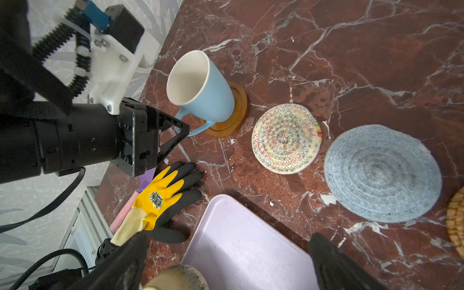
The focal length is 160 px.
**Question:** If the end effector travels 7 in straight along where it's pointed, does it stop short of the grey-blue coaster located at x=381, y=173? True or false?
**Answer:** False

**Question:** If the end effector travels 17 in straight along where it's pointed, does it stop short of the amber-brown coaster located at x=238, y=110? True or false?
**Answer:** False

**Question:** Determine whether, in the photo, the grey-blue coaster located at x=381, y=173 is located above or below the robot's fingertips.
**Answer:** The grey-blue coaster located at x=381, y=173 appears above the robot's fingertips in the photo.

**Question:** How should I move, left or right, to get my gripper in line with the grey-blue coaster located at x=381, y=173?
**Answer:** Right for the grey-blue coaster located at x=381, y=173.

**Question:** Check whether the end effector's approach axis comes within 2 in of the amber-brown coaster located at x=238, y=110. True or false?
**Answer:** True

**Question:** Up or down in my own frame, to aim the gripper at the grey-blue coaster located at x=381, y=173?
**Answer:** It's down.

